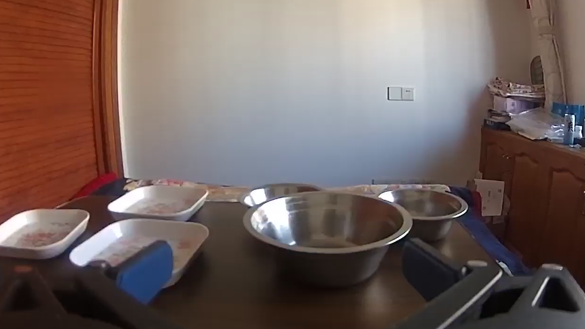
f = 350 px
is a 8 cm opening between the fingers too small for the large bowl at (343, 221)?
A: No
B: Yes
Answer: B
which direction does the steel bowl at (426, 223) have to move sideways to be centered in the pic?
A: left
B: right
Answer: A
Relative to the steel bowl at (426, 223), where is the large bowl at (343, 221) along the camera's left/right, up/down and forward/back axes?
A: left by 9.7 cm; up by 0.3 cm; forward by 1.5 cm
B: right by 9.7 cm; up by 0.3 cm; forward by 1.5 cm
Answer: A
